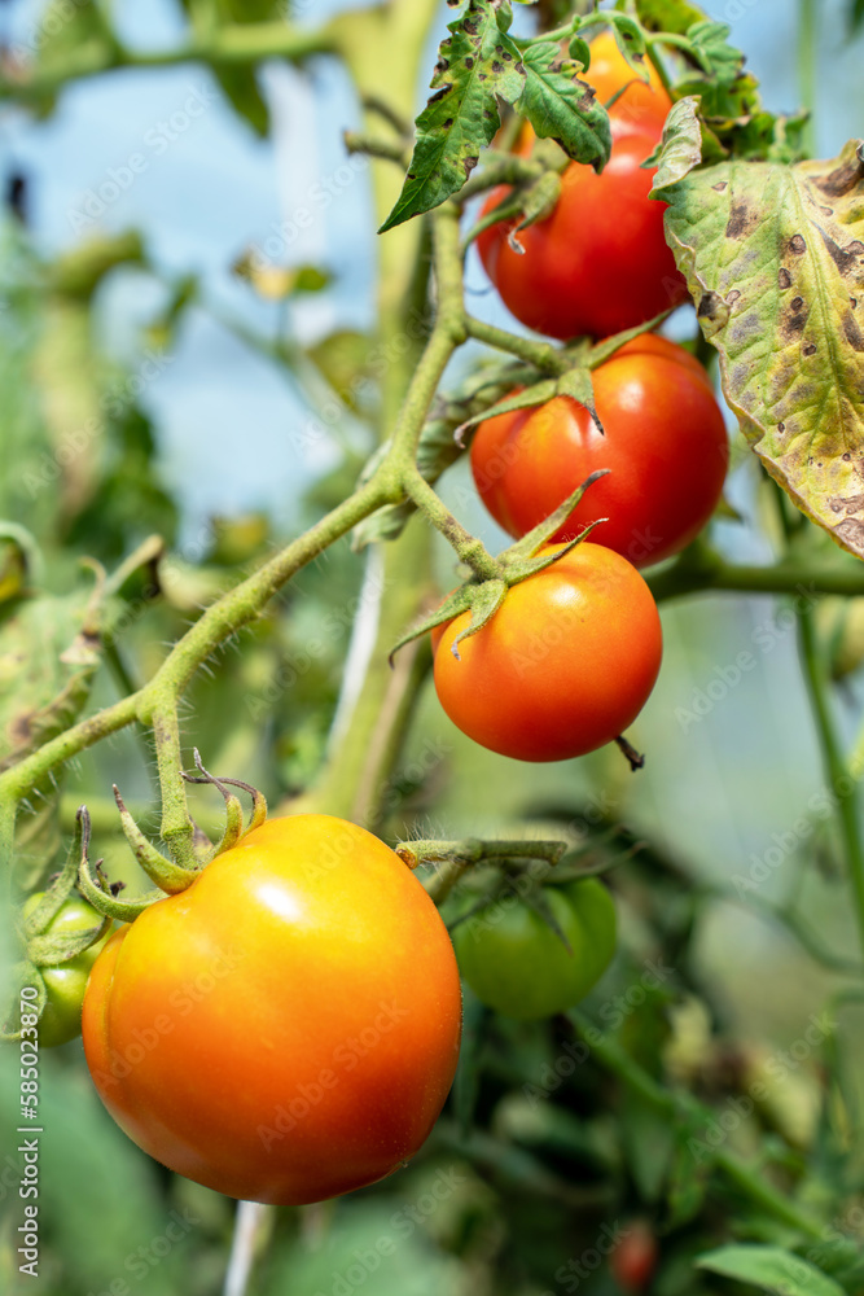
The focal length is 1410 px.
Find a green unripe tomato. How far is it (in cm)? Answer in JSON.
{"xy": [536, 950], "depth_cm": 36.1}
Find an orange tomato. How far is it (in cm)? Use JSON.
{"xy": [281, 1018], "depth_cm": 26.0}
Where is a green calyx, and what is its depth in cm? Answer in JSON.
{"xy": [504, 574], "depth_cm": 29.7}
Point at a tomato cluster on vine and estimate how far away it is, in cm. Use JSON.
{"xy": [562, 442], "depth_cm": 31.7}
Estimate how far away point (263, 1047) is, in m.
0.259
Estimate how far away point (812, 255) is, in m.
0.305
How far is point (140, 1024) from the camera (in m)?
0.263
